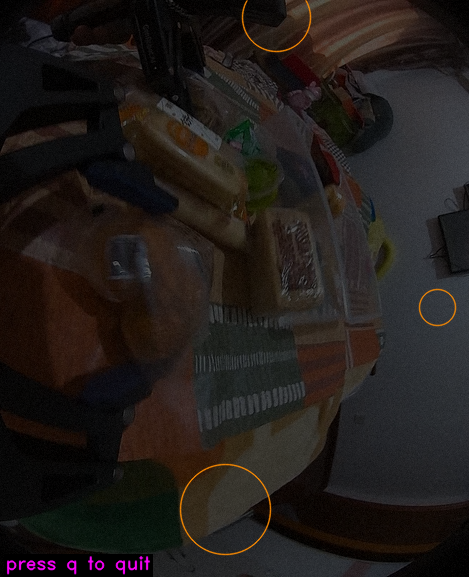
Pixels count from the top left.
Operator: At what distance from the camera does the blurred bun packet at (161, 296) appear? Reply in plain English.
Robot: About 90 mm from the camera.
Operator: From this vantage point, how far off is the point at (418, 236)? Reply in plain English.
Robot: Close to 1092 mm.
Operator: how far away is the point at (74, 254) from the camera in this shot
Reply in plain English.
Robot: The depth is 90 mm.
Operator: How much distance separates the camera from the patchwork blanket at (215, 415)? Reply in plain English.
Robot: Approximately 127 mm.
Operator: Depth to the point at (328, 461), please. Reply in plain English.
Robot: Its depth is about 1354 mm.
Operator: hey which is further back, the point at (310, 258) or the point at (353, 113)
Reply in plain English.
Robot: That's the point at (353, 113).
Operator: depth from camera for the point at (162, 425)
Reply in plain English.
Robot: About 101 mm from the camera.
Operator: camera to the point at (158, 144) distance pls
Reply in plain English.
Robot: Looks like 95 mm.
